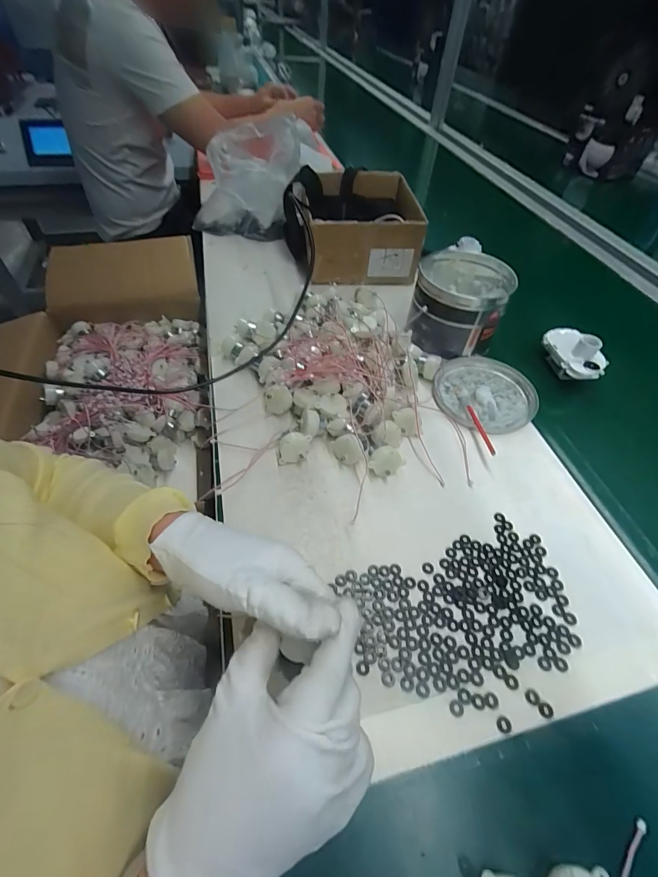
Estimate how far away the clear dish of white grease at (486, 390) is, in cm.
50.2
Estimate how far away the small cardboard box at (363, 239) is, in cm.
67.7
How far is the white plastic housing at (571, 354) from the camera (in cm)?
52.8
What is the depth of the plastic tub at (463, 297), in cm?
54.6
